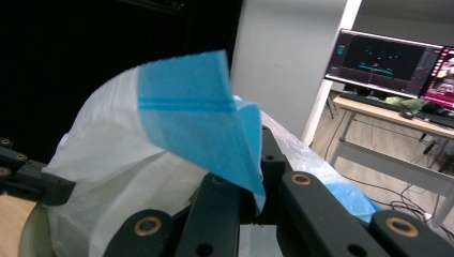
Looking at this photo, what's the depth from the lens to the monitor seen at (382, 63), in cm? 154.4
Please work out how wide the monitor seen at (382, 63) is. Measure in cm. 34.7
